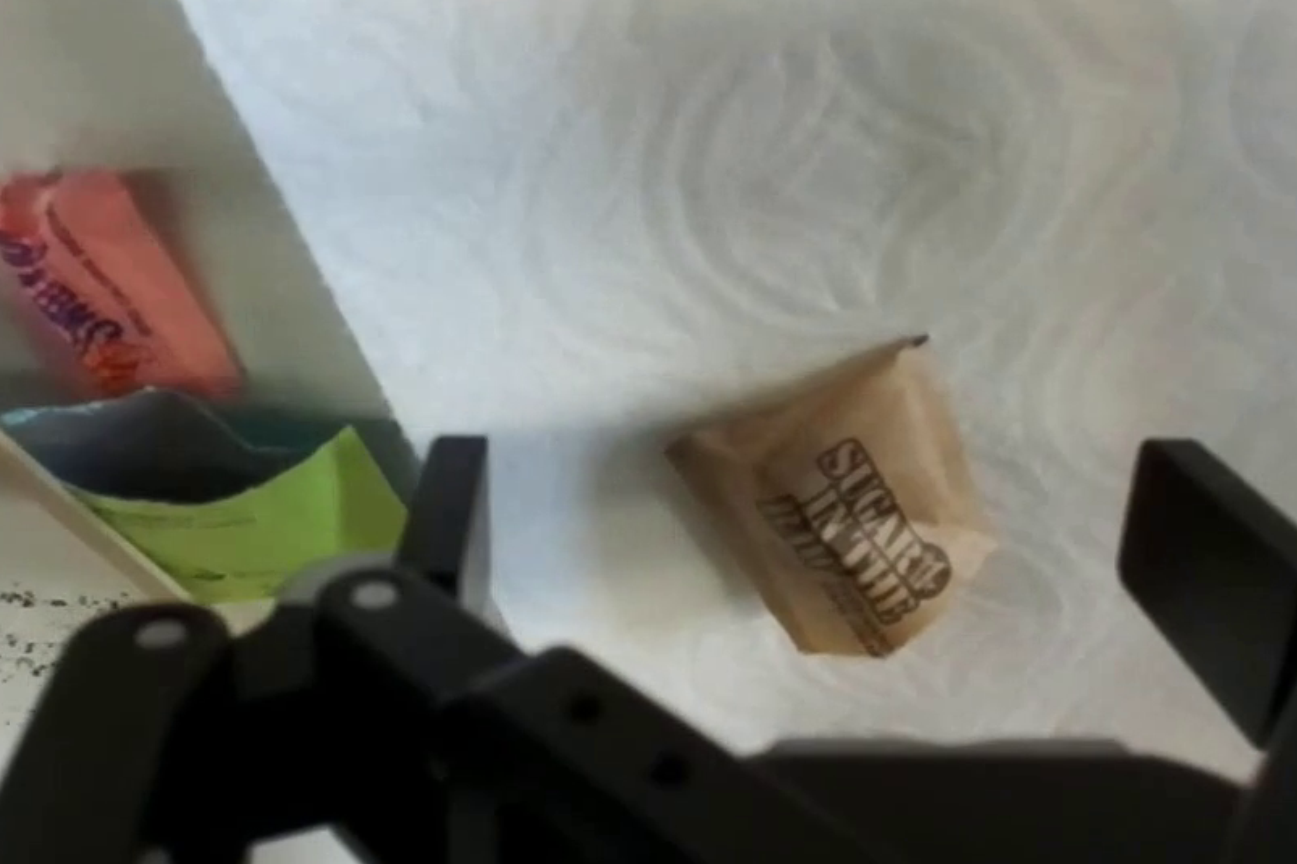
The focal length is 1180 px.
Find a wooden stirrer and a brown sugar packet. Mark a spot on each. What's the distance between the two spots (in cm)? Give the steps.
Wooden stirrer: pixel (25, 469), depth ≈ 17.6 cm
Brown sugar packet: pixel (847, 515), depth ≈ 19.9 cm
Difference in the image plane ≈ 12.7 cm
Depth difference = 19.9 - 17.6 = 2.3 cm
Distance = √(difference in the image plane² + depth difference²) = √(12.7² + 2.3²) = 12.9 cm
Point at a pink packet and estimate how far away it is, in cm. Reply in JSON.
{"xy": [102, 283], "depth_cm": 18.5}
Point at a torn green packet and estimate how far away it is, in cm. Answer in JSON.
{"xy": [249, 515], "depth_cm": 19.0}
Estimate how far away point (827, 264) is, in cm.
18.3
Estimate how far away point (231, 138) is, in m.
0.18
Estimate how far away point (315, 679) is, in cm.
11.1
